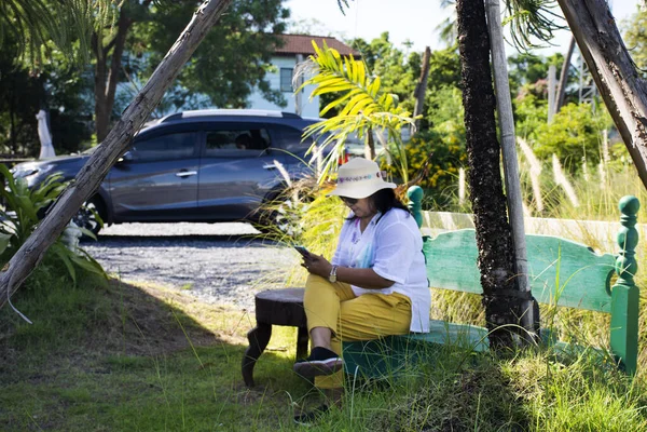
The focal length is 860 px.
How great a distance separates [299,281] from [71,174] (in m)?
6.23

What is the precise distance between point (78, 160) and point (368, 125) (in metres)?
6.36

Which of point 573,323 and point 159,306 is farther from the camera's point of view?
point 159,306

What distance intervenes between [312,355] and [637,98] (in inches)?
75.6

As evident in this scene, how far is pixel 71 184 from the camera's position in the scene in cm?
332

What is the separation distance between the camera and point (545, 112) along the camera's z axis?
2955cm

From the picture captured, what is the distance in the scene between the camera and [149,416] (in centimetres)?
413

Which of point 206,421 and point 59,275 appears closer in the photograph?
point 206,421

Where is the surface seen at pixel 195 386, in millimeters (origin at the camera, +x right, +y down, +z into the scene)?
(-715, 950, 4793)

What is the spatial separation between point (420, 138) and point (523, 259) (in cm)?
908

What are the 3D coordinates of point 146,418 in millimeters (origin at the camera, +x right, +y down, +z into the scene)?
(-852, 971, 4113)

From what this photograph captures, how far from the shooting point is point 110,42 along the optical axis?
24188 mm

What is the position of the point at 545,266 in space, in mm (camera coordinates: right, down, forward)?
(1175, 266, 4543)

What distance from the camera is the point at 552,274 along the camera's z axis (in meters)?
4.43

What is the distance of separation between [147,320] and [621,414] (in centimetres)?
391

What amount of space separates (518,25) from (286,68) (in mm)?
46637

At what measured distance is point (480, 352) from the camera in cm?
362

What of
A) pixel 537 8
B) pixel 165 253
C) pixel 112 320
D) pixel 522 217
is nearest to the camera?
pixel 522 217

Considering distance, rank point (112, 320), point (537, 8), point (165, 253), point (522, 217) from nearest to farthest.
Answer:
point (522, 217)
point (537, 8)
point (112, 320)
point (165, 253)

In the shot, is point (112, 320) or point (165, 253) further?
point (165, 253)

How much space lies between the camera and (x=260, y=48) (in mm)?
24938

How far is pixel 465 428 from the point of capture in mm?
3061

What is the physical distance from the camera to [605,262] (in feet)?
13.4
